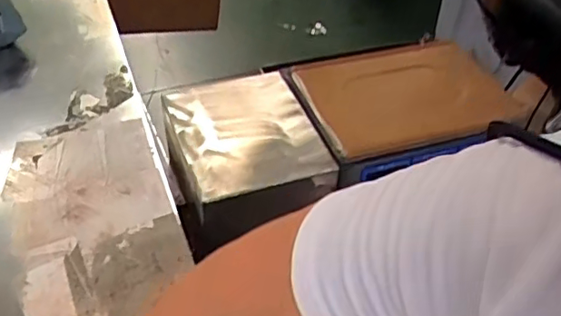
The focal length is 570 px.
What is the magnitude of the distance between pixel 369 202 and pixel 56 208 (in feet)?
1.97

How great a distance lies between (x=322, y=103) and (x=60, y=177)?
43.1 centimetres

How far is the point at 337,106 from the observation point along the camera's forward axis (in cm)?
96.9

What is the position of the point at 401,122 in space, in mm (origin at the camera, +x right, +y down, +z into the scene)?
(224, -66, 1046)

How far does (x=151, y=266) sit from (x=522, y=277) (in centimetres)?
58.7

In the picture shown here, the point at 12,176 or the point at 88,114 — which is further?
the point at 88,114

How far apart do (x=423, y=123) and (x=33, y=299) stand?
72.7cm

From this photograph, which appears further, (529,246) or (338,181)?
(338,181)

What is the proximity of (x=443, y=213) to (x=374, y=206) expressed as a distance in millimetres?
50

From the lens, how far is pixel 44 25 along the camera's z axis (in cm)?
112.7

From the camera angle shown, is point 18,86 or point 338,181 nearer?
point 338,181

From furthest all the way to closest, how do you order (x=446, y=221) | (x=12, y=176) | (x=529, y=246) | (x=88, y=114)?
1. (x=88, y=114)
2. (x=12, y=176)
3. (x=446, y=221)
4. (x=529, y=246)

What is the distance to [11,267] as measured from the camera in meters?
0.71

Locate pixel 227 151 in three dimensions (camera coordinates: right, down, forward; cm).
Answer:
(-7.7, -1.0, 82.2)

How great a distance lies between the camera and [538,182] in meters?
0.23

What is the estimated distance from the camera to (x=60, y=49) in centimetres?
112.4

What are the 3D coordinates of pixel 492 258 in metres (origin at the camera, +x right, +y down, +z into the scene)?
(0.084, 0.040, 0.225)

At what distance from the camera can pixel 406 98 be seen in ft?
3.32

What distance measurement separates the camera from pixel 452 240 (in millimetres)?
243

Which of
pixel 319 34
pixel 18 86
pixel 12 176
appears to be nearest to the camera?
pixel 12 176

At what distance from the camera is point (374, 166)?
0.82 metres

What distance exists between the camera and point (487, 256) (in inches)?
8.92

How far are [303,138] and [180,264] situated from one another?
25.2cm
